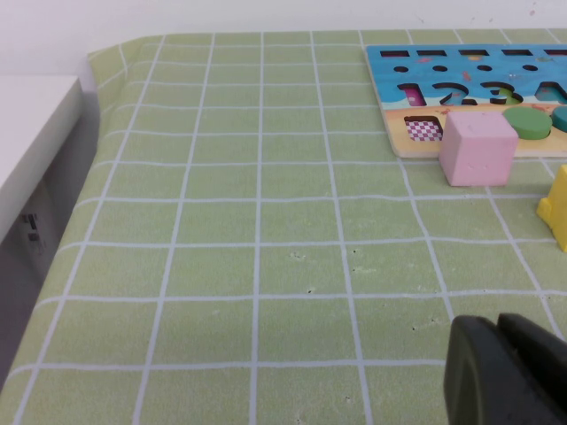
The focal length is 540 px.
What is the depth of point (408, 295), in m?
0.278
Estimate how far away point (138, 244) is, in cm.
30.5
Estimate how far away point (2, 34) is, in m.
0.543
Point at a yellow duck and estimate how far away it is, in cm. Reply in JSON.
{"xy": [552, 208], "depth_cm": 31.5}
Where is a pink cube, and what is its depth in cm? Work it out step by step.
Position in the image: (479, 142)
Edges: (440, 148), (515, 148)
Span in the image = 515 - 440 = 75 px
Physical span ≈ 4.6 cm
Distance from the camera = focal length × physical span / span in the image = 540 × 4.6 / 75 = 33.1 cm
